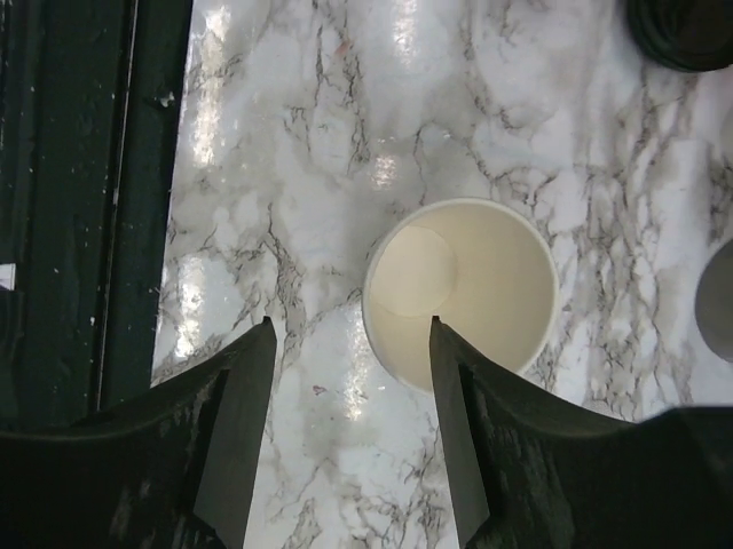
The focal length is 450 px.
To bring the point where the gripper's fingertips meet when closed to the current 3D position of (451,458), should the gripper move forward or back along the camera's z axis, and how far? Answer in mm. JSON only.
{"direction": "back", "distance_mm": 32}

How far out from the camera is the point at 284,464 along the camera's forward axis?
308 millimetres

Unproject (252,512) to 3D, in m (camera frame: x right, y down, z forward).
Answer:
(-0.081, 0.164, 0.310)

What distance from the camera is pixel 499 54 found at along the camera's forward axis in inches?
11.45

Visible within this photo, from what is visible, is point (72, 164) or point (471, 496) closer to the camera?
point (471, 496)

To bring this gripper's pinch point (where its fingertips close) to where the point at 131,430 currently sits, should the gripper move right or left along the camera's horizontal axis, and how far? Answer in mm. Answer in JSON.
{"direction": "left", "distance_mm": 30}

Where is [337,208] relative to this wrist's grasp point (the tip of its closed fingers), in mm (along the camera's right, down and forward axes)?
(-15, -64, 142)

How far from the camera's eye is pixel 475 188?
0.300 meters

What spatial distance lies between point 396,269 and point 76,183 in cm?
20.5

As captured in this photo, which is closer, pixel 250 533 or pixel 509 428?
pixel 509 428

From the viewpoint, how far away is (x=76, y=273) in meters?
0.277

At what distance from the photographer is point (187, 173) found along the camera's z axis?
27.6cm

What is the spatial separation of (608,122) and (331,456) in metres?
0.300

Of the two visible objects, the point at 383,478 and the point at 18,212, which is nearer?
the point at 18,212

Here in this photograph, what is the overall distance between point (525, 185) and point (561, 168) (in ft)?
0.094

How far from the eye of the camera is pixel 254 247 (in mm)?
287

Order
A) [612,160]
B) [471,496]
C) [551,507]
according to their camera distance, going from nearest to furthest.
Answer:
[551,507] → [471,496] → [612,160]

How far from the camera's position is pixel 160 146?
0.904 feet

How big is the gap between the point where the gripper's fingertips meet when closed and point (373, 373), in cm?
16.6

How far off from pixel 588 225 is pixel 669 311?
9.4 cm

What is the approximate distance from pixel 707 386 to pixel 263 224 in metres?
0.353

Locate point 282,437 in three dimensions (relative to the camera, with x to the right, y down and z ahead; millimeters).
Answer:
(-60, 110, 306)

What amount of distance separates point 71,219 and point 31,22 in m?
0.112

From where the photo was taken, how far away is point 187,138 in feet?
0.897

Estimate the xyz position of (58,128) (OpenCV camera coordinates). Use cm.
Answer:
(-18.5, -8.8, 26.4)

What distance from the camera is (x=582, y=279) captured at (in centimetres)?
31.9

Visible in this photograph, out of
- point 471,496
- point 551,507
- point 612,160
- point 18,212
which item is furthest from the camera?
point 612,160
